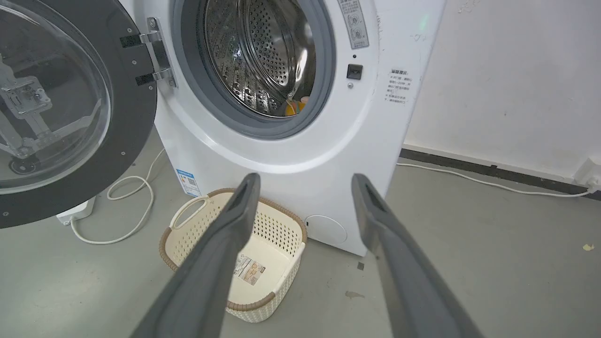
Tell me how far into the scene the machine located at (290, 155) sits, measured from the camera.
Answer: 51.1 centimeters
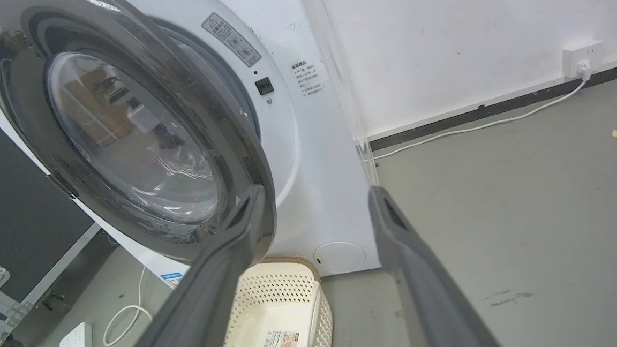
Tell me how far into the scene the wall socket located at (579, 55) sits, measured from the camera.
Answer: 75.5 centimeters
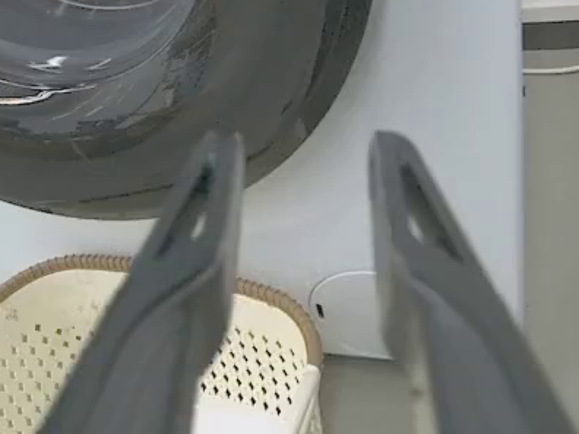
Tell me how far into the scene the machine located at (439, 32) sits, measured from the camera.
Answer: 40.3 centimeters
